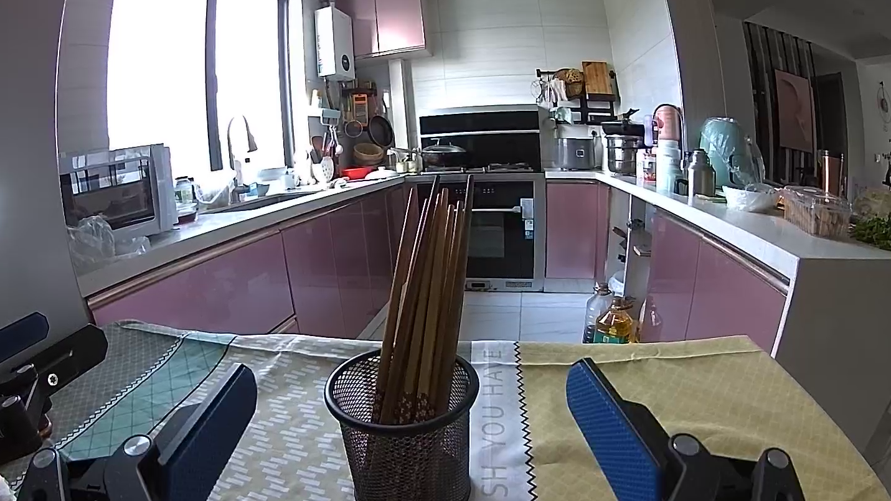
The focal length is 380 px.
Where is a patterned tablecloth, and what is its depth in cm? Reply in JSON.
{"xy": [656, 389], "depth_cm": 29.6}
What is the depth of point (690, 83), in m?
1.24
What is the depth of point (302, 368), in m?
0.40
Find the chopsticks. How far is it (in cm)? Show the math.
Location: (425, 290)
Edges: (390, 299), (461, 310)
Apparent size = sqrt((461 - 390)^2 + (310 - 299)^2) = 72 px
True size: about 4.8 cm
Depth = focal length * true size / apparent size = 380 * 4.8 / 72 = 25.3 cm
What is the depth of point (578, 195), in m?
2.17
